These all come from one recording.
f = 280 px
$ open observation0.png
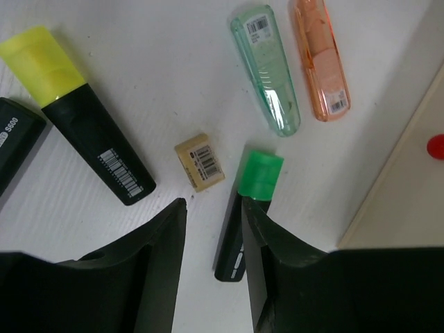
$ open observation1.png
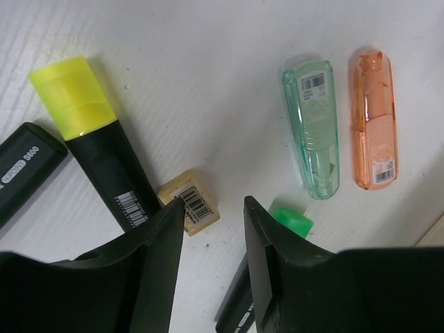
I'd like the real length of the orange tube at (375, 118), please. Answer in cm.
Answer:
8
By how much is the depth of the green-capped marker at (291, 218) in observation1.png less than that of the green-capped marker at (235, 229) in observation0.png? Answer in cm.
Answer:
3
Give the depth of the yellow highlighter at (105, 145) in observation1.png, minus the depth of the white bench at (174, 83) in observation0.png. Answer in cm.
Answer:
-4
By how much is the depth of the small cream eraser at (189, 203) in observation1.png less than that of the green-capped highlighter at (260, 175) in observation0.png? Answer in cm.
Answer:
4
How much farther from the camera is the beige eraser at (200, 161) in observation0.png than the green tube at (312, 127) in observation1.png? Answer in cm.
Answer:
2
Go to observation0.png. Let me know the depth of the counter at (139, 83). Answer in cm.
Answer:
16
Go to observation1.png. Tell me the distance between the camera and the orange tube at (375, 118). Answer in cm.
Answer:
16
